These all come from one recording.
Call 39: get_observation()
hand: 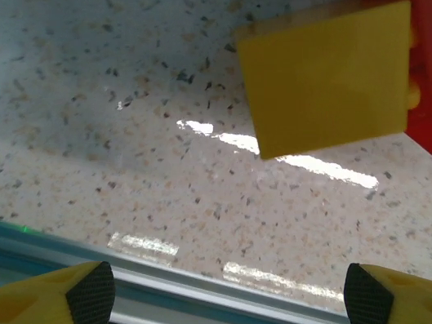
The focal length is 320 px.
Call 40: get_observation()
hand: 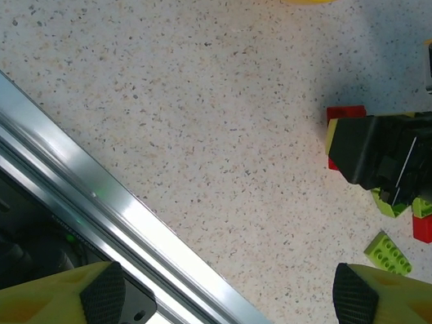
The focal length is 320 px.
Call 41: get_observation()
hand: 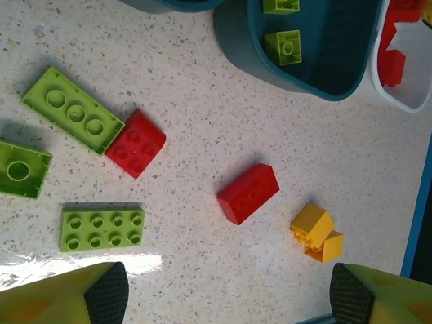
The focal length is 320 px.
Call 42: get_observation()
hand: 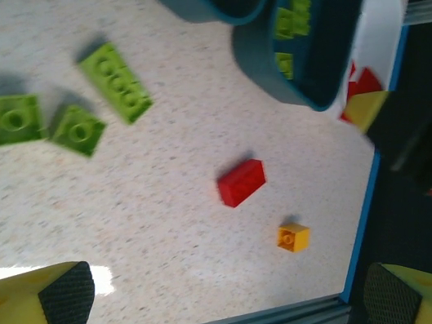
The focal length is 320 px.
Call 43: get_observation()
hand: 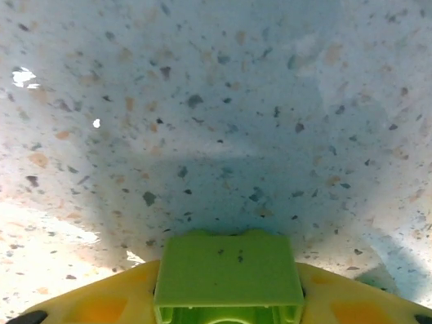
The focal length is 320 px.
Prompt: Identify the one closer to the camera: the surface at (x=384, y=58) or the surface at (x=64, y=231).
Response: The surface at (x=384, y=58)

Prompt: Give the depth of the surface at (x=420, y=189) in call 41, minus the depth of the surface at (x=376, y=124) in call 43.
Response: 54.5cm

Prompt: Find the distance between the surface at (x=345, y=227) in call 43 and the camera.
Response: Approximately 8.8cm

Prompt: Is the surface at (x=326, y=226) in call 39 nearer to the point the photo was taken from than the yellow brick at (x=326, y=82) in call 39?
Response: No

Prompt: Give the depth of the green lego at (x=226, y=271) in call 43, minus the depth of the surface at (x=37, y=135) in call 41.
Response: -15.4cm

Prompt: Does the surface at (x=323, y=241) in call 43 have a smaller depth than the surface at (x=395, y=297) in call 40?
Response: No

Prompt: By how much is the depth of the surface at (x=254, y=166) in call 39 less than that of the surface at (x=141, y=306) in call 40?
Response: 15.7cm

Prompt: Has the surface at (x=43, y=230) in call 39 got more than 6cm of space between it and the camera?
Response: Yes

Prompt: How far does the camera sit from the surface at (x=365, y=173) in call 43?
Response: Approximately 7.8cm

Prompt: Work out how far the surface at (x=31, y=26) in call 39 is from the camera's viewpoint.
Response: Approximately 10.0cm

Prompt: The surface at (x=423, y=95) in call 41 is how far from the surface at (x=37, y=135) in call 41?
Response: Approximately 45.2cm

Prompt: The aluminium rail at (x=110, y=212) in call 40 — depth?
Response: Approximately 27.0cm

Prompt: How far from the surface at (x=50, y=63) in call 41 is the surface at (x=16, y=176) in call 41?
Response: Approximately 8.1cm

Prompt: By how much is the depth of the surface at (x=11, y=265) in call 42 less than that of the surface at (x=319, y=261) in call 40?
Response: 10.1cm

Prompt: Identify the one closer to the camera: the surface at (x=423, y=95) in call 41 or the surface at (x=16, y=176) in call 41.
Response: The surface at (x=16, y=176) in call 41

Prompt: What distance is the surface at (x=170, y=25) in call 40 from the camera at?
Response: Approximately 26.4cm

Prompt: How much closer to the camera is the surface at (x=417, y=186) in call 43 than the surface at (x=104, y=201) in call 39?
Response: 5.1cm

